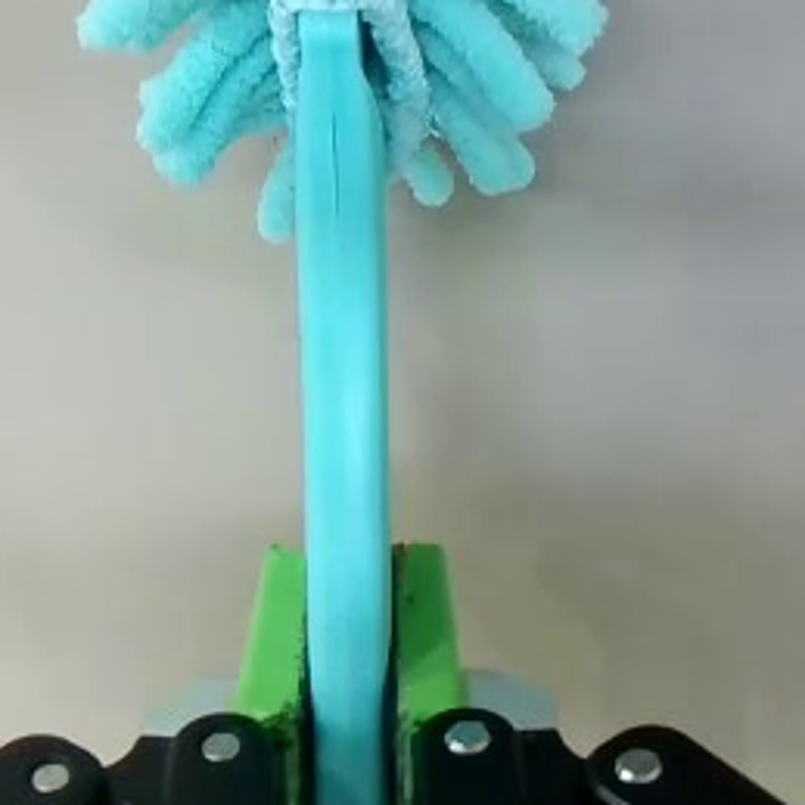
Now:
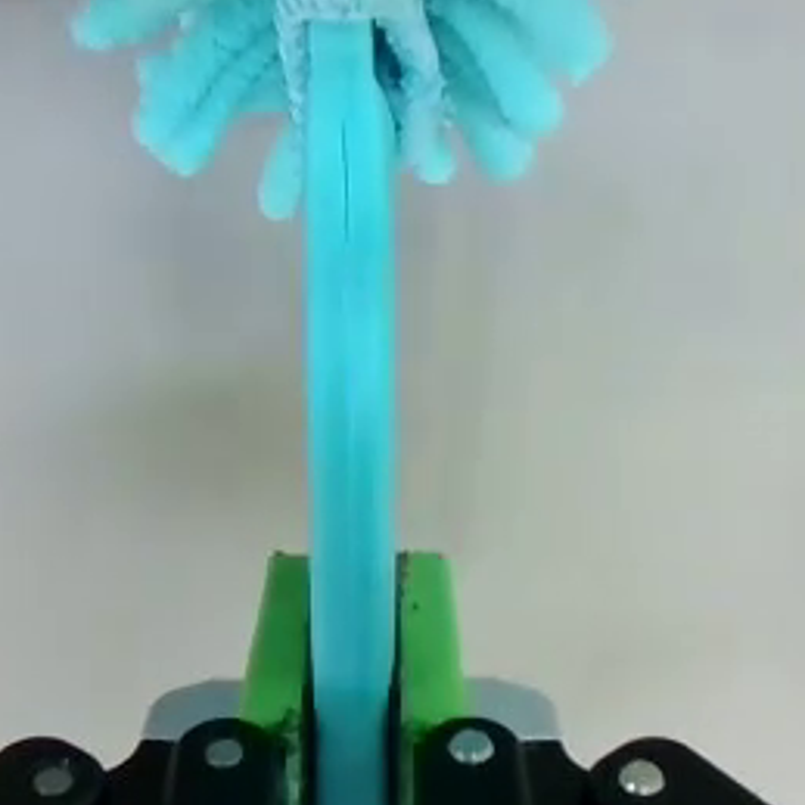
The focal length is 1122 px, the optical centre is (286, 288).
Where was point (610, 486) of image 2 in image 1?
out of view
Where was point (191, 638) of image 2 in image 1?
out of view
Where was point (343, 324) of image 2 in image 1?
moved
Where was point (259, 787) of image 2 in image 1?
on the gripper
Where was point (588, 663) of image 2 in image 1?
out of view
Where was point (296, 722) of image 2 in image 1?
on the gripper
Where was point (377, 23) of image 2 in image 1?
moved
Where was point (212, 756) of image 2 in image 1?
on the gripper
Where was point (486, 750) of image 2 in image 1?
on the gripper
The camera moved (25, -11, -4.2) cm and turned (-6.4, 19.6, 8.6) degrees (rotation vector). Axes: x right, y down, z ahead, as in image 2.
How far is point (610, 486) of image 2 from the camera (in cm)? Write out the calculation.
Match in image 1: out of view, so can't triangulate
Depth by eye ≈ 26.3 cm
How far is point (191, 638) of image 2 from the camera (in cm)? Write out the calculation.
Match in image 1: out of view, so can't triangulate
Depth by eye ≈ 26.6 cm
